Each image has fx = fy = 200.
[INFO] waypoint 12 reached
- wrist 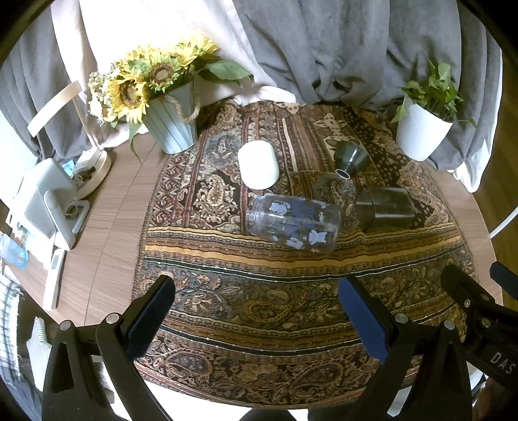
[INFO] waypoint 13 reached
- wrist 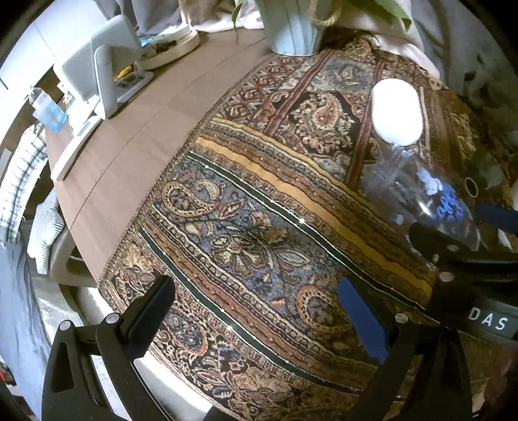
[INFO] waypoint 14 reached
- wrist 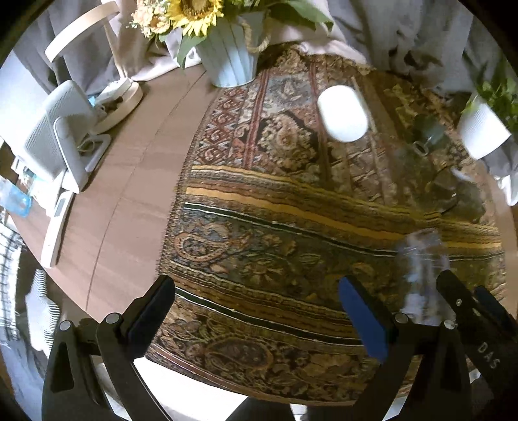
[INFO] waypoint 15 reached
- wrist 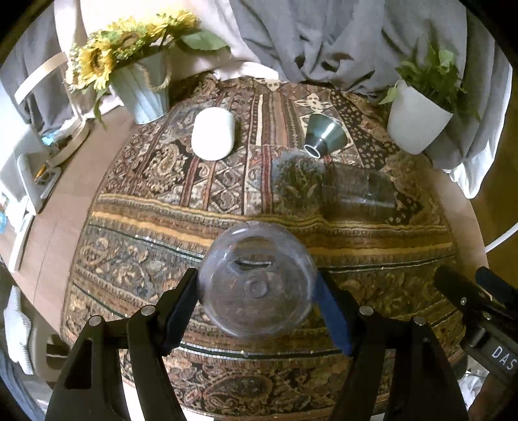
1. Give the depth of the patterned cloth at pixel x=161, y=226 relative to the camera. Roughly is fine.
244 mm or so.
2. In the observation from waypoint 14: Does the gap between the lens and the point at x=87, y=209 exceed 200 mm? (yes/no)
Yes.
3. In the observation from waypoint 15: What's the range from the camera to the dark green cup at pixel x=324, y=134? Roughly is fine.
It's about 274 mm away.
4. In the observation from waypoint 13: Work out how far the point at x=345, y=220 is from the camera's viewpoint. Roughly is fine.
171 mm from the camera.
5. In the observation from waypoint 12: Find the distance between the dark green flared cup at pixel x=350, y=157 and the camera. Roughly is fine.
Looks like 321 mm.
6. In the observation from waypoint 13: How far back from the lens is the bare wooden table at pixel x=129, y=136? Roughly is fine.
244 mm, roughly.
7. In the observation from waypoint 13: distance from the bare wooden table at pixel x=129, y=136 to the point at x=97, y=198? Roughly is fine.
Looks like 107 mm.
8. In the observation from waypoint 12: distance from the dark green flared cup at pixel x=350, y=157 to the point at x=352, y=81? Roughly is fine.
It's about 233 mm.
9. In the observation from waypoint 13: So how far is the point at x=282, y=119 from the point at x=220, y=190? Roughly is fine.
I'd say 115 mm.
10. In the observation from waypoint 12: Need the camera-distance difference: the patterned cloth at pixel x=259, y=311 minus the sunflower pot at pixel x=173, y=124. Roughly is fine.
Looks like -121 mm.
